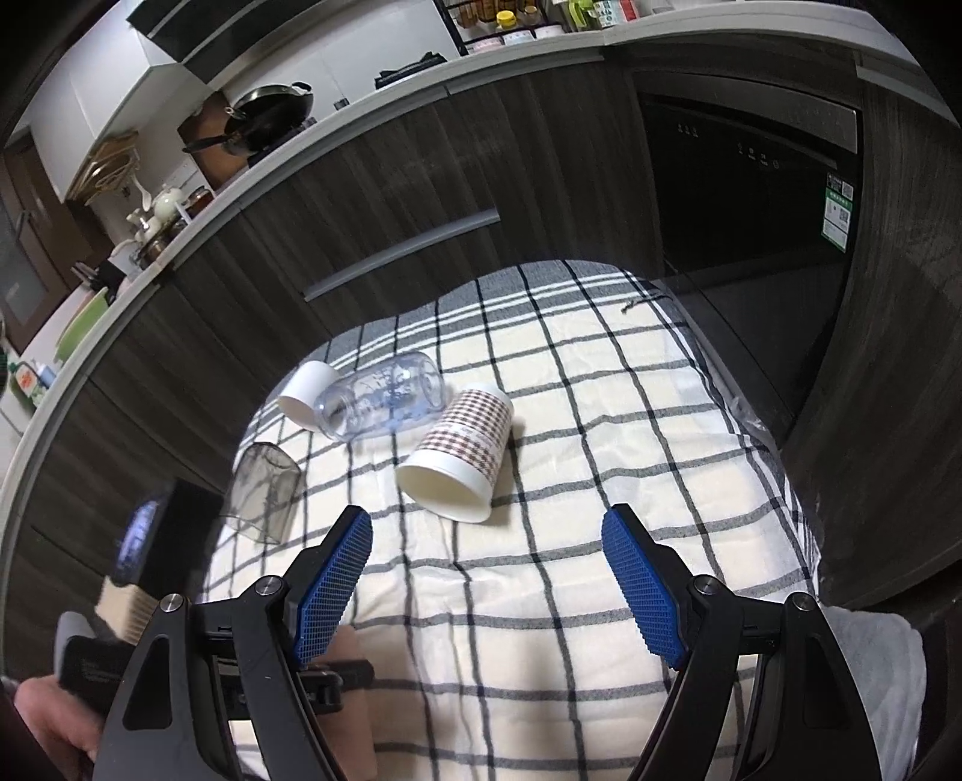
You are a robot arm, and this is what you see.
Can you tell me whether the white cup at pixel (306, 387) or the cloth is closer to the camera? the cloth
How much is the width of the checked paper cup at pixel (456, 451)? about 2.3 inches
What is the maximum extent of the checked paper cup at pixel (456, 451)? about 4.1 inches
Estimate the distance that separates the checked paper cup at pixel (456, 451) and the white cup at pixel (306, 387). about 9.0 inches
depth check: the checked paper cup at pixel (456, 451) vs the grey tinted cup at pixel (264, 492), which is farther the grey tinted cup
